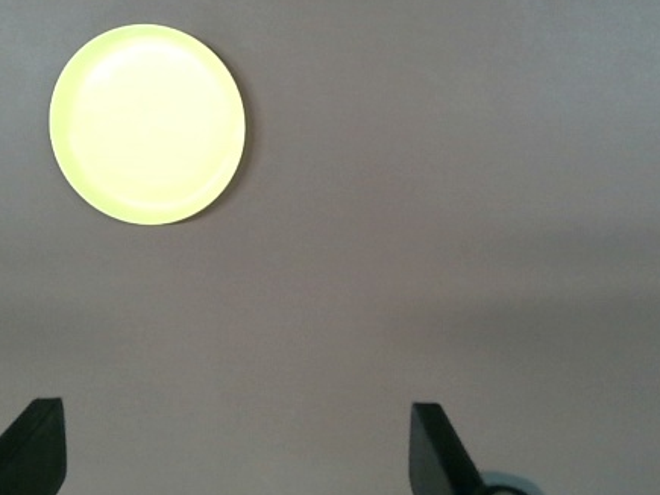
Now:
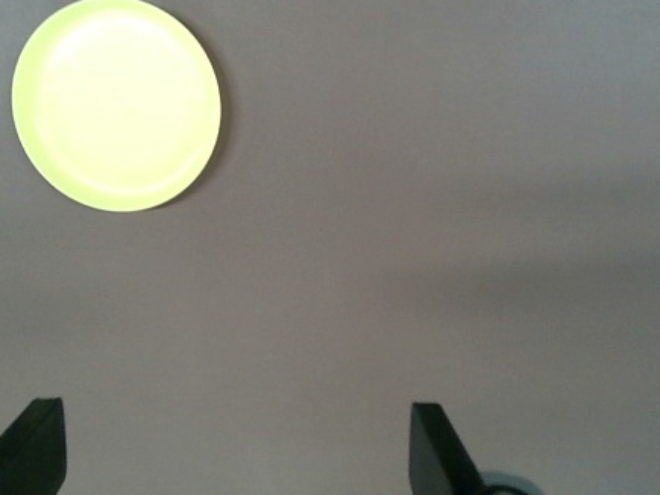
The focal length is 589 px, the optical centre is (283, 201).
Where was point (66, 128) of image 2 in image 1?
[97, 144]
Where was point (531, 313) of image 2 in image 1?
[533, 335]
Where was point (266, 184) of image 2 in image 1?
[284, 203]
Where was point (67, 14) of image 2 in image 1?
[106, 39]
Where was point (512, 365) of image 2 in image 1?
[514, 385]
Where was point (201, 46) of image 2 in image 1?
[228, 72]
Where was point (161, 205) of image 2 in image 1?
[184, 220]
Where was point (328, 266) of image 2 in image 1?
[340, 283]
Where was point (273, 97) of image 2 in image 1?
[294, 122]
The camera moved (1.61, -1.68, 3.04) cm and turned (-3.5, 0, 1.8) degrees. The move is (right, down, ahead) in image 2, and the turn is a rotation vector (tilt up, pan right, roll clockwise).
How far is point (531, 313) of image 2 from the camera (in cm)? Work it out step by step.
In image 1: (533, 335)
Lens distortion: small
Corrected for the turn = (533, 335) rotated by (3.5, 0, -1.8) degrees = (534, 290)
Disparity in y = 290 − 313 = -23 px
Pixels from centre = 290 − 201 = 89 px
Depth = (focal length × move down − pixels from centre × move ahead) / disparity = (589 × (-1.68) − 89 × 3.04) / (-23) = (-989.52 − 270.56) / (-23) = -1260.08 / (-23) = 54.8 cm
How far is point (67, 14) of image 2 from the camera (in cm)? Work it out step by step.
In image 1: (106, 39)
Lens distortion: small
Corrected for the turn = (106, 39) rotated by (3.5, 0, -1.8) degrees = (97, 5)
Disparity in x = 97 − 67 = 30 px
Pixels from centre = 97 − 283 = -186 px
Depth = (focal length × move right − pixels from centre × move ahead) / disparity = (589 × 1.61 − (-186) × 3.04) / 30 = (948.29 − (-565.44)) / 30 = 1513.73 / 30 = 50.5 cm
